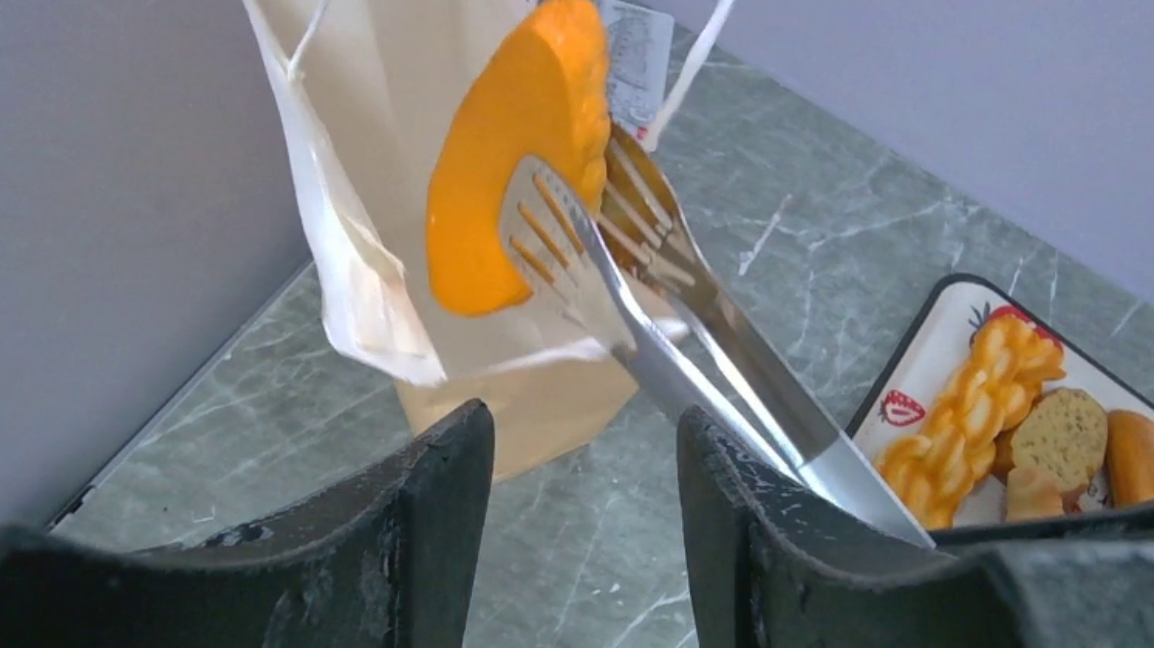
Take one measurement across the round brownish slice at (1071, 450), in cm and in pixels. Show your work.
Actual span ≈ 6.7 cm
Opposite edges: (1026, 418), (1098, 470)
Span in the image = sqrt((1098 - 1026)^2 + (470 - 418)^2) = 89 px
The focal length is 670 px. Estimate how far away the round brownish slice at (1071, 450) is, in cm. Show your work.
Depth = focal length * actual span / span in the image = 670 * 6.7 / 89 = 50.4 cm
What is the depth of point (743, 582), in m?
0.07
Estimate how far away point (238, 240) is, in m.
0.44
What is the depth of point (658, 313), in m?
0.23
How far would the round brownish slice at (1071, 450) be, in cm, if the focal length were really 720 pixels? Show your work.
Depth = focal length * actual span / span in the image = 720 * 6.7 / 89 = 54.2 cm
